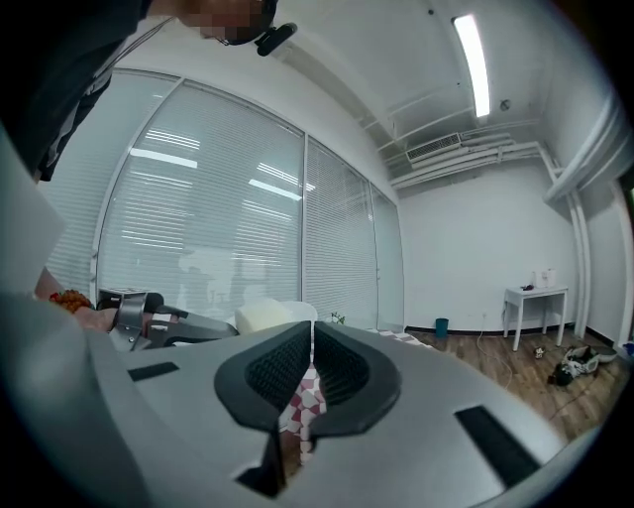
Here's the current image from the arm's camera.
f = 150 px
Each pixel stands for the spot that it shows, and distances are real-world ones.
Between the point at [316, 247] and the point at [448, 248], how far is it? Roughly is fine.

2.4 m

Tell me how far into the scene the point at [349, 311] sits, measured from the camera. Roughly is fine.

1.3 m

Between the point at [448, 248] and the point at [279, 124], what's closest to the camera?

The point at [279, 124]

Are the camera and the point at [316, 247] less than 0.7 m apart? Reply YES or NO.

NO

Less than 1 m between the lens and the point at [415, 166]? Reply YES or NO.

NO

